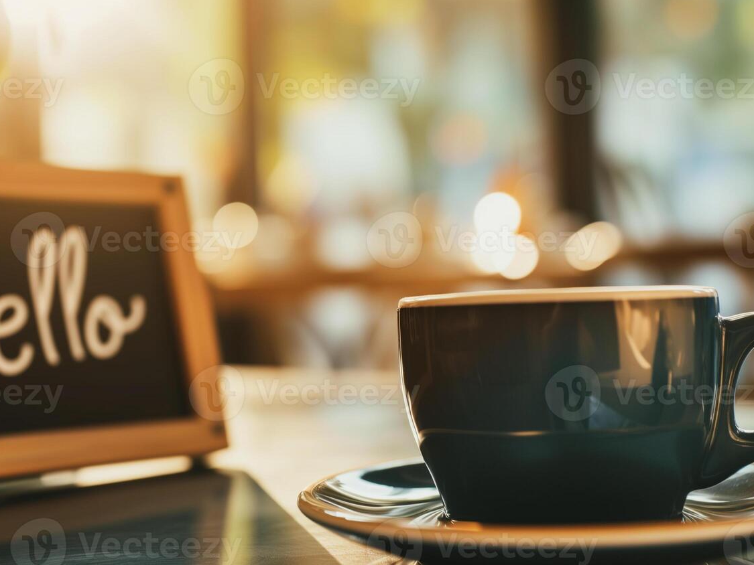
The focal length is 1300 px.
Of the surface at (x=175, y=395) and the surface at (x=559, y=333), the one nearer the lens is the surface at (x=559, y=333).
distance from the dark ceramic coffee cup near (x=591, y=399) to the glossy rim of cup near (x=559, y=295) is roughly 1.2 inches
Along the camera's viewing axis, the dark ceramic coffee cup near (x=591, y=399) is 13.8 inches out.
Between the glossy rim of cup near (x=559, y=295) and the surface at (x=183, y=300), the one lying at greater depth is the surface at (x=183, y=300).
